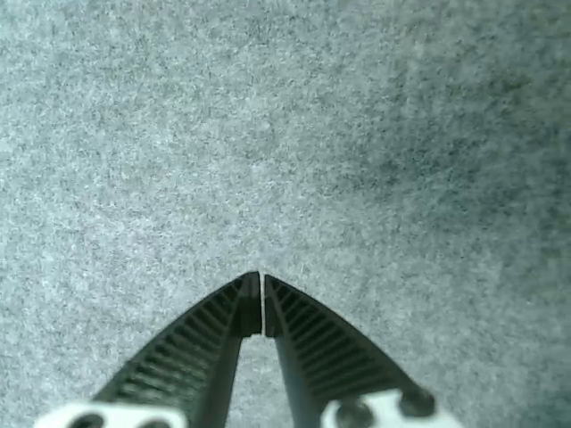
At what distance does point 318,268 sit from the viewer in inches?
7.48

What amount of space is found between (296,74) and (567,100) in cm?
10.9

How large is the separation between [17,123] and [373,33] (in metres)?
0.187

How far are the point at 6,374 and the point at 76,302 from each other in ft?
0.239

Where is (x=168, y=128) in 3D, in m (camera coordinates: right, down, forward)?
(-0.056, -0.042, 0.197)

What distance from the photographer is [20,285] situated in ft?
0.755

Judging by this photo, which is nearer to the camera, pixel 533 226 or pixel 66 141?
pixel 533 226

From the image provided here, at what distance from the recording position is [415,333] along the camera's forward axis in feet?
0.602

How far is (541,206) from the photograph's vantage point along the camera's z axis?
16.6 cm

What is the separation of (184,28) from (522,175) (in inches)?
6.35

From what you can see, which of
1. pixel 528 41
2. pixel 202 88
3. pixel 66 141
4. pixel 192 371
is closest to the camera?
pixel 192 371

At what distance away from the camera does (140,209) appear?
0.676 ft

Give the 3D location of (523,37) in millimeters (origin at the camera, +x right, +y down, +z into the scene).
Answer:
(94, -70, 158)

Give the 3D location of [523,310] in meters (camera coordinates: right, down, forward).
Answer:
(0.102, 0.041, 0.172)

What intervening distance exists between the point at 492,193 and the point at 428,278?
0.045 metres

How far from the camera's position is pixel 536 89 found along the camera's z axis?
16.0 cm

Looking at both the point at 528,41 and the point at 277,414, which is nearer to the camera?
the point at 528,41

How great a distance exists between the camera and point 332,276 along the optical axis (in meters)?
0.189

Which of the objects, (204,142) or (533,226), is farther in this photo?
(204,142)

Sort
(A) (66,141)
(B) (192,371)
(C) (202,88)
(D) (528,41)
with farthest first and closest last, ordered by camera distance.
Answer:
(A) (66,141) → (C) (202,88) → (D) (528,41) → (B) (192,371)

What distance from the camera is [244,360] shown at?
0.205 metres

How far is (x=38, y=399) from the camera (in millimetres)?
238

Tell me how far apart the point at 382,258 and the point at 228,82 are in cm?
10.7
